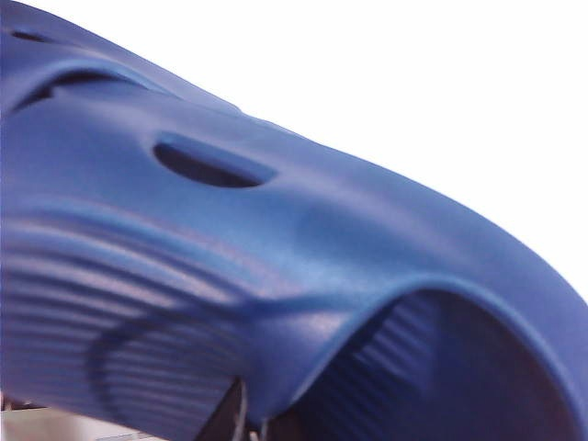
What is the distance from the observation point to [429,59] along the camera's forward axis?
0.222 meters

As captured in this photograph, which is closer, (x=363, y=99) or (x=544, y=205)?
(x=544, y=205)

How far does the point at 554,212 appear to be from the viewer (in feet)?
0.581

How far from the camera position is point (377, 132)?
0.230 m

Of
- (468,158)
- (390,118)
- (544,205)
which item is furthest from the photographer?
(390,118)

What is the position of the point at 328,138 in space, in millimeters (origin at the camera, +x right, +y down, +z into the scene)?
(17, -48, 245)

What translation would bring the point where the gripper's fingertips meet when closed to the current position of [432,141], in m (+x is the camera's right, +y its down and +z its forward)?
(0.076, -0.077, 0.116)

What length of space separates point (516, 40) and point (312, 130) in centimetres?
11.3

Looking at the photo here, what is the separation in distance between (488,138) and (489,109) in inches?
0.57

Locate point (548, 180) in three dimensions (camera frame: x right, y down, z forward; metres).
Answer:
(0.107, -0.017, 0.181)

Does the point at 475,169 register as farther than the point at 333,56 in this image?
No

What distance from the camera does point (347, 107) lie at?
0.243m

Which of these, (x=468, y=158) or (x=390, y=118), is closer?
(x=468, y=158)

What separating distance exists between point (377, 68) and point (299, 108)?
51mm

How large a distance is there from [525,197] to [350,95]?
110mm

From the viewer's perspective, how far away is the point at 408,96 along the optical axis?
0.224m

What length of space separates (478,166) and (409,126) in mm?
43

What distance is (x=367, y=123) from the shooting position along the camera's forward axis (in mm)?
234

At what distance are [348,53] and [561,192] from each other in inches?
5.51

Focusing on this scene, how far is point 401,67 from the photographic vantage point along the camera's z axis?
0.230 m

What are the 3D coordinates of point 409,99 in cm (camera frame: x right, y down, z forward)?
(5.9, -6.4, 22.4)

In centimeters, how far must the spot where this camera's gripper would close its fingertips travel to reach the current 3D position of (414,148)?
15.7

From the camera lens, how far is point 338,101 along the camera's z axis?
24.7cm

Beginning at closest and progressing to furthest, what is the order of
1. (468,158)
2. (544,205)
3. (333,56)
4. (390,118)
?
(544,205), (468,158), (390,118), (333,56)

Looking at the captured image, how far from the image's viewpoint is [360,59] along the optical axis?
24.5cm
